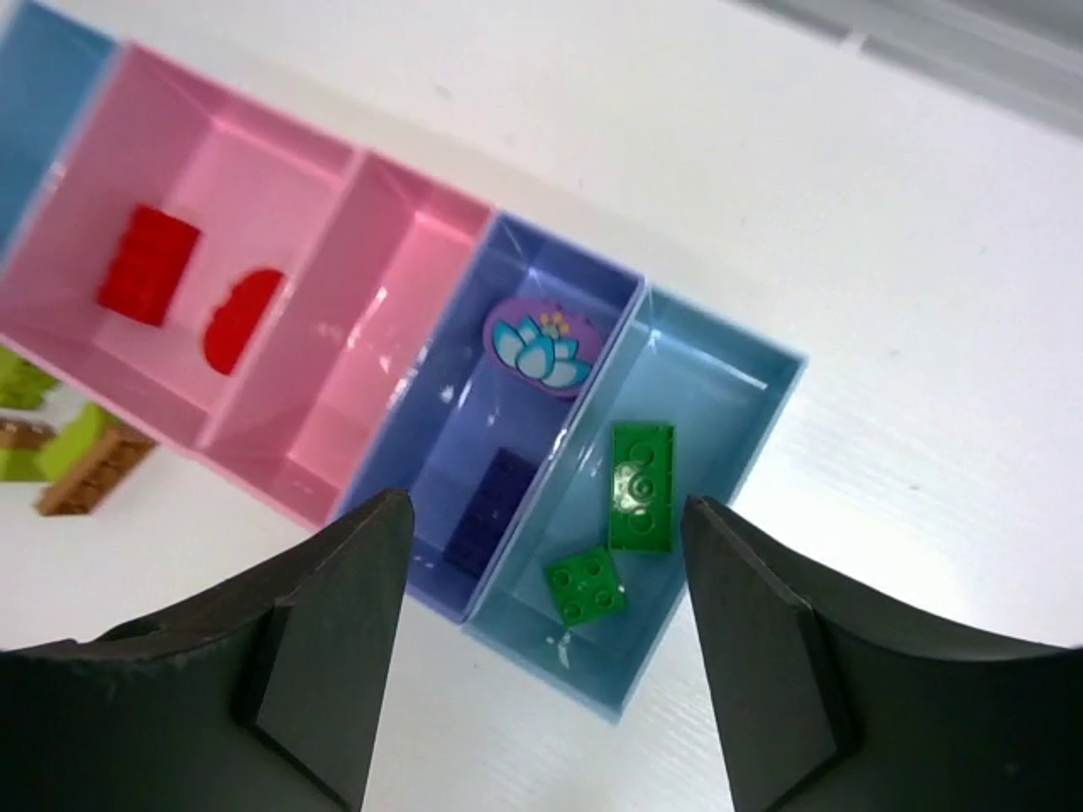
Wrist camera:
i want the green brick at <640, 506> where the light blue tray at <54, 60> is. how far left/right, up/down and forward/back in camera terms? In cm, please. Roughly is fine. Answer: 33 centimeters left, 25 centimeters up and 5 centimeters forward.
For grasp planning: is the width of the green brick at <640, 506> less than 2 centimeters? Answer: No.
